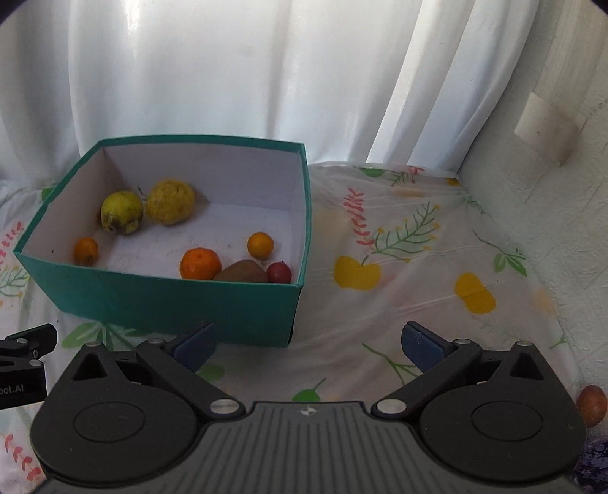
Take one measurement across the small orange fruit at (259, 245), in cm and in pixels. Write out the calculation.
Actual span: about 3.0 cm
Endpoints: (248, 239), (271, 251)
Apparent span = sqrt((271 - 248)^2 + (251 - 239)^2) = 26 px
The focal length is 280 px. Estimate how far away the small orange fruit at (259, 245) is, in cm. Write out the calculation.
Depth = focal length * actual span / apparent span = 280 * 3.0 / 26 = 32.3 cm
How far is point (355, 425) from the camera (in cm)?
5.0
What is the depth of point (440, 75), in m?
0.34
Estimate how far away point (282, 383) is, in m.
0.25
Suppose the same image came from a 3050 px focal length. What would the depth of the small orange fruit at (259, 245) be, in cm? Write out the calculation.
Depth = focal length * actual span / apparent span = 3050 * 3.0 / 26 = 351.9 cm
